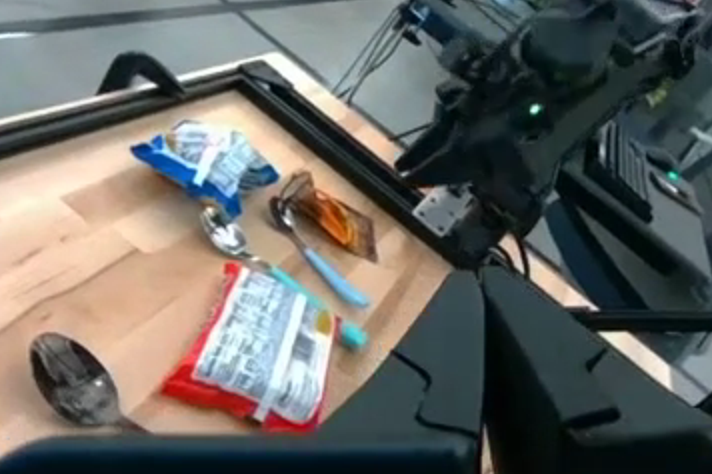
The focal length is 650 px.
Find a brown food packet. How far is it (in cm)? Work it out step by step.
Pixel: (345, 225)
Edges: (289, 182), (375, 247)
Span in pixels = sqrt((375 - 289)**2 + (247 - 182)**2) = 108 px
Actual span ~ 12.6 cm
Distance from the camera = focal length * actual span / span in pixels = 650 * 12.6 / 108 = 75.8 cm
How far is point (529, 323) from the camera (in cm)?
8.3
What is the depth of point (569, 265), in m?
2.05
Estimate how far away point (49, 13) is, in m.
2.34
